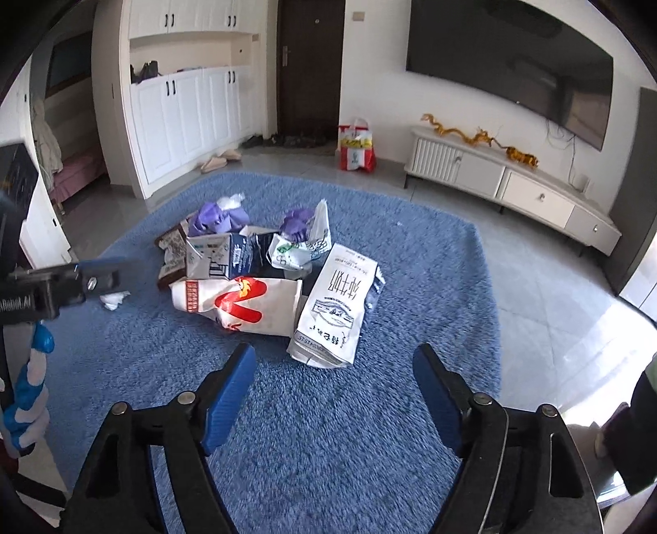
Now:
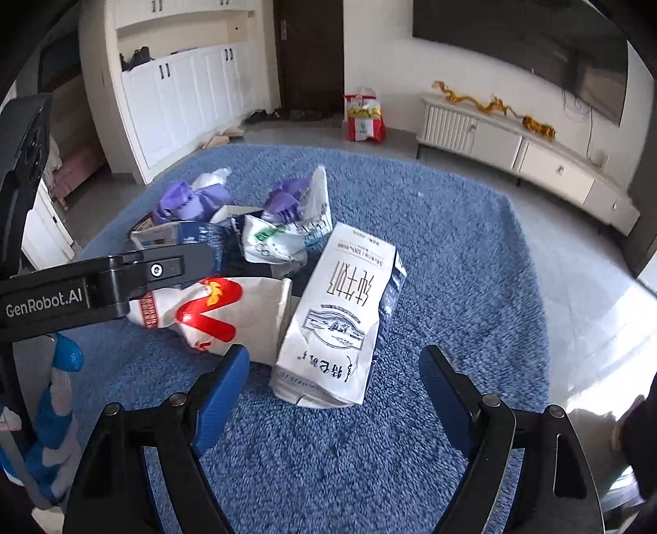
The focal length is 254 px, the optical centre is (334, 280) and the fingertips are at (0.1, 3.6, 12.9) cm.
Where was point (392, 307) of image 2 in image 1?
[373, 304]
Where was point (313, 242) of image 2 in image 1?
[317, 256]
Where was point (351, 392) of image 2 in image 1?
[345, 354]
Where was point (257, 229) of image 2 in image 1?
[280, 245]
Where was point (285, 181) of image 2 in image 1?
[295, 210]
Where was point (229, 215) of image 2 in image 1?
[251, 233]
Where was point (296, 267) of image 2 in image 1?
[303, 274]
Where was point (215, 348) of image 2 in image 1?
[245, 327]
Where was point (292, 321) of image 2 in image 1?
[304, 308]
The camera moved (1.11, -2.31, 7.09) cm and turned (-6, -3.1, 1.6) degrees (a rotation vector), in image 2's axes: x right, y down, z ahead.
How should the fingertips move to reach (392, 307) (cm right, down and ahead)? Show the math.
Match in image 1: (373, 304)
Lens distortion: small
Corrected for the turn = (373, 304) rotated by (6, 3.1, -1.6) degrees = (387, 276)
Shift in y = 276 - 307 = -31 px
Pixels from centre = 276 - 280 = -4 px
Depth = (focal length * move down - pixels from centre * move ahead) / shift = (254 * (-2.31) - (-4) * 7.09) / (-31) = (-586.74 - (-28.36)) / (-31) = -558.38 / (-31) = 18.0 cm
Right of the camera = (x - centre x) * depth / focal length = (392 - 334) * 18.0 / 254 = 4.1 cm
Down from the camera = (y - centre y) * depth / focal length = (307 - 280) * 18.0 / 254 = 1.9 cm
Offset = (right, down, depth) - fingertips = (4.1, 1.9, 18.0) - (0.1, 3.6, 12.9) = (4.0, -1.7, 5.1) cm
Between the fingers? no
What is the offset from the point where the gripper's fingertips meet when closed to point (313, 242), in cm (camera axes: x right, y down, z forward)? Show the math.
Match in image 1: (317, 256)
Lens distortion: too large to triangulate
Depth by eye ~ 18.5 cm
Right of the camera = (x - centre x) * depth / focal length = (313 - 334) * 18.5 / 254 = -1.5 cm
Down from the camera = (y - centre y) * depth / focal length = (242 - 280) * 18.5 / 254 = -2.8 cm
Offset = (right, down, depth) - fingertips = (-1.5, -2.8, 18.5) - (0.1, 3.6, 12.9) = (-1.6, -6.4, 5.6) cm
Between the fingers? no
